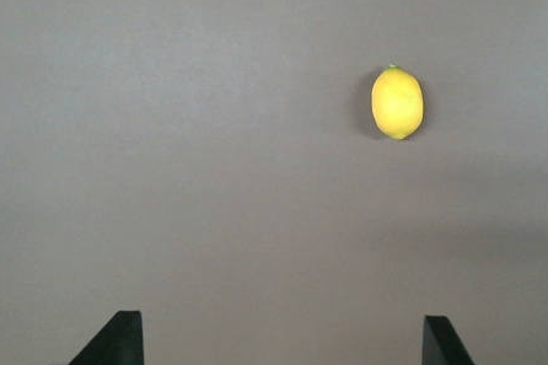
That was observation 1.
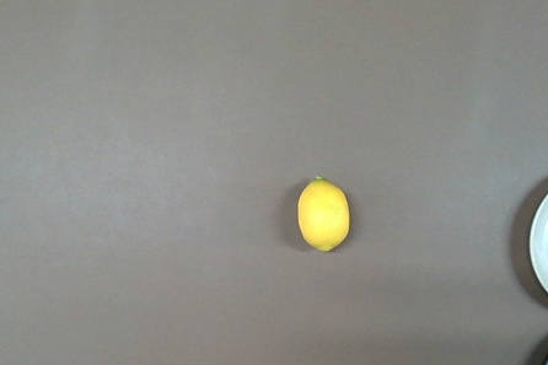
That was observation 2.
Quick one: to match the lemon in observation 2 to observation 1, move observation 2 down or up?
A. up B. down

A

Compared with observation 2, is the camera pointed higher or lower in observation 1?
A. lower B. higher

A

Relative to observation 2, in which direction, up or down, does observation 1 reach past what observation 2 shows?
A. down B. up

A

